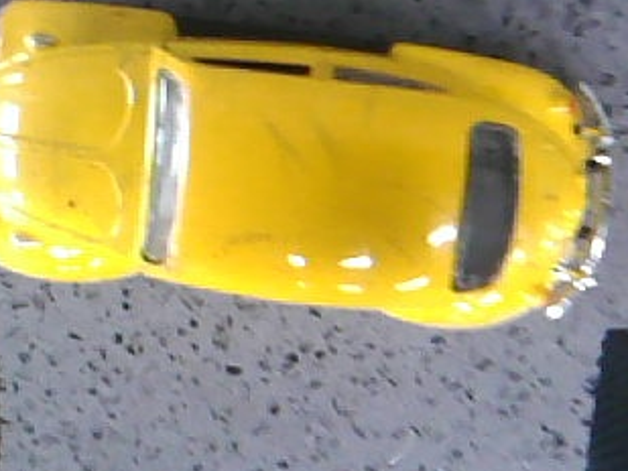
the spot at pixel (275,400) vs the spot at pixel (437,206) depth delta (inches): 1.7
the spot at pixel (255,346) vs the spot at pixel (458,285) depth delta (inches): 1.4
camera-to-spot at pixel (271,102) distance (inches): 5.8
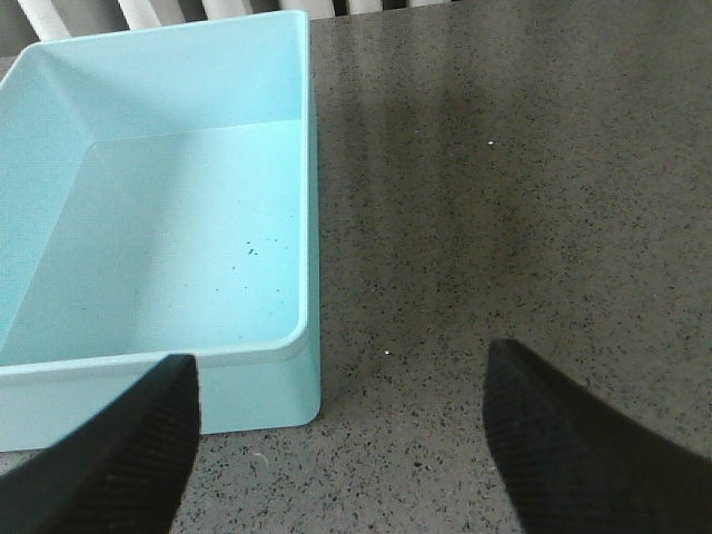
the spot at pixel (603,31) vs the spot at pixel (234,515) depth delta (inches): 10.5
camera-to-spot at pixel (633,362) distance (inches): 12.6
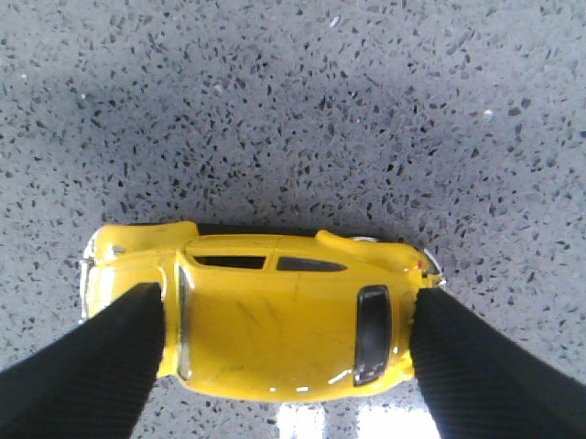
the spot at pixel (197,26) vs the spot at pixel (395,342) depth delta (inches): 1.2
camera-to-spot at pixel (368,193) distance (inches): 5.8
